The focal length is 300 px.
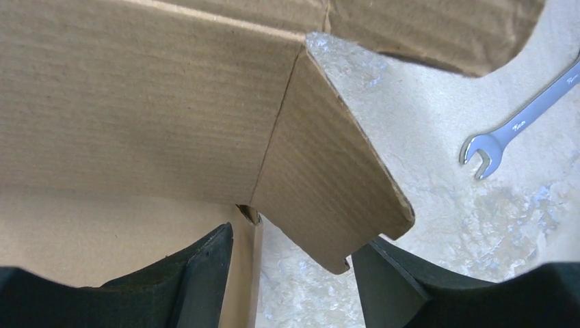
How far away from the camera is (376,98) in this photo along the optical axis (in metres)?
0.203

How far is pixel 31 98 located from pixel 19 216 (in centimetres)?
12.7

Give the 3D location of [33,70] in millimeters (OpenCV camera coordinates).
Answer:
(-64, -24, 72)

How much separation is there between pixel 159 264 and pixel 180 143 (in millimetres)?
37

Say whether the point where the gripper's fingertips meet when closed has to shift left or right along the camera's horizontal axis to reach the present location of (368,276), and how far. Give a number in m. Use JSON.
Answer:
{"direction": "right", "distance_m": 0.029}

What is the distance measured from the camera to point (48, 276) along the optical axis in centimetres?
16.8

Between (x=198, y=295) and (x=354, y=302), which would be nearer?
(x=198, y=295)

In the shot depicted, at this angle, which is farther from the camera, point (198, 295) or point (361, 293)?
point (361, 293)

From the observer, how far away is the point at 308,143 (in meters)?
0.081

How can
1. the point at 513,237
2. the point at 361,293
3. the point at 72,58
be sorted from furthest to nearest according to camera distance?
the point at 513,237
the point at 361,293
the point at 72,58

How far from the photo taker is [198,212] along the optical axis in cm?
18.3

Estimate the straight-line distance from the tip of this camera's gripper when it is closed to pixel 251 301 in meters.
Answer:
0.080

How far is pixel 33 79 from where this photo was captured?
0.074 meters

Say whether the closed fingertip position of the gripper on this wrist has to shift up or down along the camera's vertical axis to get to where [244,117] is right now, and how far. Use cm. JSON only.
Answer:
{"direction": "up", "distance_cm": 4.0}

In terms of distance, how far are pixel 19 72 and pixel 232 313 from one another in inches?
6.68

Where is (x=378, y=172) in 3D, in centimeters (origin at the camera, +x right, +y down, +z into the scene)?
(2.0, 0.1, 7.2)

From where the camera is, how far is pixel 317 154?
8.2cm

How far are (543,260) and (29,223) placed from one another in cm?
37.5

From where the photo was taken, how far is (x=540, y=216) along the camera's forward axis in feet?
0.810

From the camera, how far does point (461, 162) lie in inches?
8.75

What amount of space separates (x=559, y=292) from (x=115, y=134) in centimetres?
10.4

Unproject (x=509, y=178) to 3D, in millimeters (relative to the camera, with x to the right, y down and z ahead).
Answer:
(172, 9, 236)

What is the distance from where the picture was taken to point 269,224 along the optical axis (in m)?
0.196

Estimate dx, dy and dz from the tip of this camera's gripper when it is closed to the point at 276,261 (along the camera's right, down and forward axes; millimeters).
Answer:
(-11, 36, 50)

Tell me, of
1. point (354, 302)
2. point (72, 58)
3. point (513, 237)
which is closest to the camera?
point (72, 58)

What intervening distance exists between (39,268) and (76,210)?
38mm

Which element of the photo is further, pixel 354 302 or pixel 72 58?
pixel 354 302
